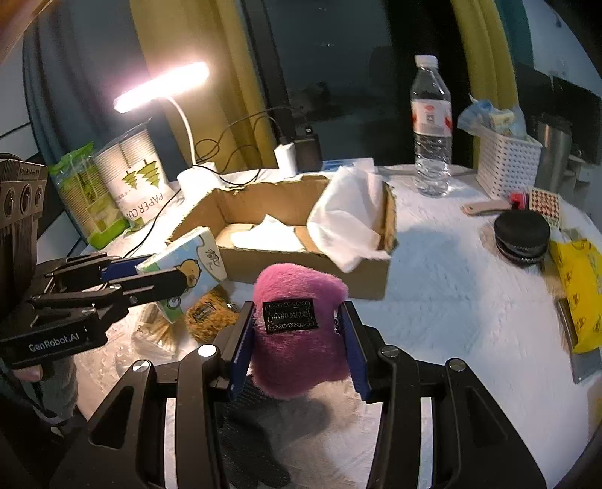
* **the table at (x=452, y=301) camera depth:** 18.7 cm
* **point-to-point distance the table at (x=452, y=301)–the black glove at (x=248, y=433):** 21.5 cm
* **closest between the white towel at (x=346, y=218) and the black glove at (x=248, y=433):** the black glove
* **sensor-to-pink plush at (x=297, y=339) distance:** 9.8 cm
* **Euclidean the pink plush at (x=297, y=339)–point (x=229, y=84):** 64.4 cm
* **viewer distance to point (x=361, y=310):** 21.1 cm
* **measured depth of point (x=251, y=147):** 63.6 cm
* **depth of point (x=253, y=284):** 26.6 cm
